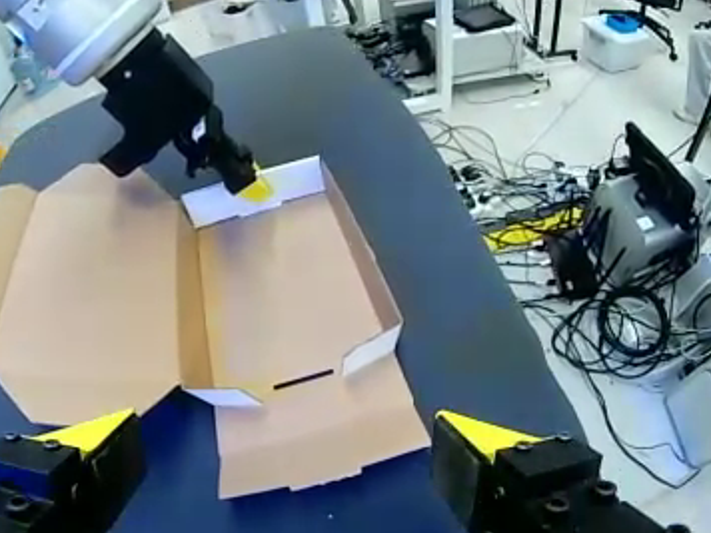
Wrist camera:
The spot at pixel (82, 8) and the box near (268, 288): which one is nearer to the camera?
spot at pixel (82, 8)
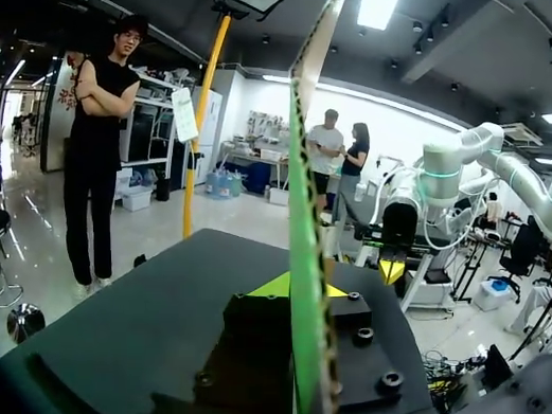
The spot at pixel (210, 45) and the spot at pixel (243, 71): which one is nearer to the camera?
spot at pixel (210, 45)
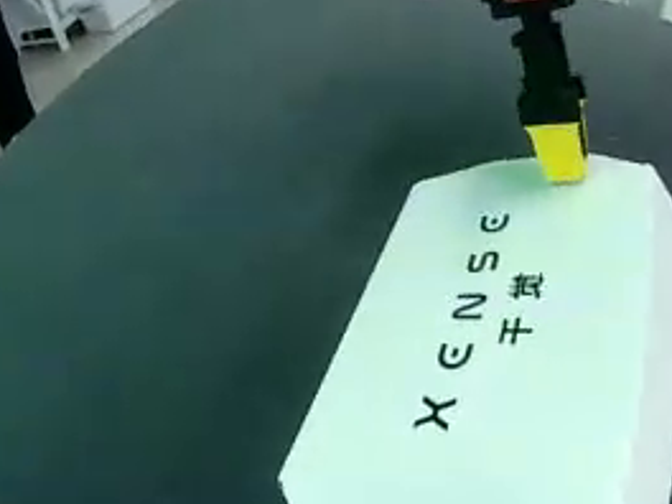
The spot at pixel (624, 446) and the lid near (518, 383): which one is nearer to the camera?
spot at pixel (624, 446)
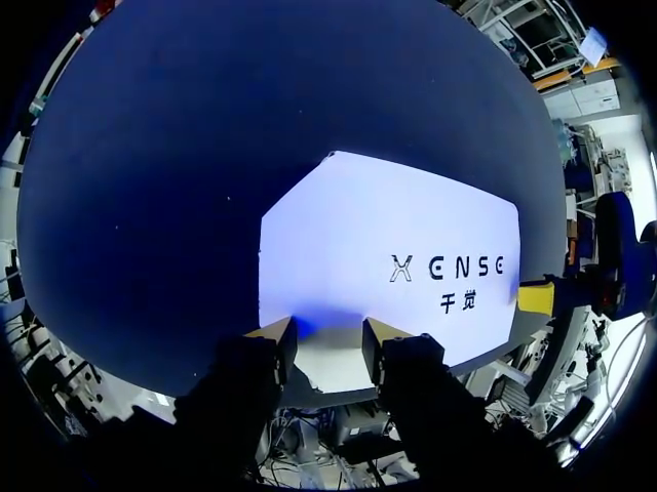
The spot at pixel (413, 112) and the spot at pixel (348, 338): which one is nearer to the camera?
spot at pixel (348, 338)
